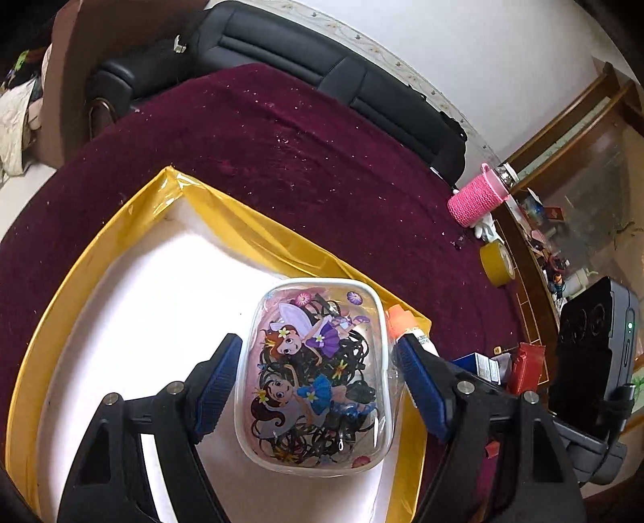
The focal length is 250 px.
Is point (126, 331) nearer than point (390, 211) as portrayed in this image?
Yes

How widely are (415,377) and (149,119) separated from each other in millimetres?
295

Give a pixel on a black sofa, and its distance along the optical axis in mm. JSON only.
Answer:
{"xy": [322, 68], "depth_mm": 939}

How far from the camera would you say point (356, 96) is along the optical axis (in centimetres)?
105.1

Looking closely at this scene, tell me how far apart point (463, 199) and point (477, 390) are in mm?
506

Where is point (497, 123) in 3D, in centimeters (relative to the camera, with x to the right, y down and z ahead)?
(125.1, -104.8, 118.7)

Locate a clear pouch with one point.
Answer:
(318, 374)

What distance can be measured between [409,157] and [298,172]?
0.392 m

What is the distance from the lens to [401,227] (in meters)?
0.318

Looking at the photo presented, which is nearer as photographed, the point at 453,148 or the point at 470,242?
the point at 470,242

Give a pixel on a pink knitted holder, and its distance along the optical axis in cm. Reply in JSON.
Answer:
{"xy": [477, 199], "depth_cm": 43.2}

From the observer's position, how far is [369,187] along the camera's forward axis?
323 mm

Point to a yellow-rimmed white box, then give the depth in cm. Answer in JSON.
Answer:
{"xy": [121, 225], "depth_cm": 9.5}

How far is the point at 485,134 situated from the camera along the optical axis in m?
1.294

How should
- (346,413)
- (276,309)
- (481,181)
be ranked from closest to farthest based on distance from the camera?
(346,413)
(276,309)
(481,181)

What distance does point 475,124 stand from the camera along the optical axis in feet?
4.117

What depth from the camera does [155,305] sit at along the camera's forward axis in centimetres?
11.7

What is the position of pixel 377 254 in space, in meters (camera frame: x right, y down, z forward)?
(0.060, -0.018, 0.259)

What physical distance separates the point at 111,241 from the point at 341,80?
4.327 feet

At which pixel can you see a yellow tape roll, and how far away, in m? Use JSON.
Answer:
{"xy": [497, 264], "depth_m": 0.441}

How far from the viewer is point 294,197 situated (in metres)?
0.229

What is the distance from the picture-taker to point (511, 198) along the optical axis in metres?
1.121
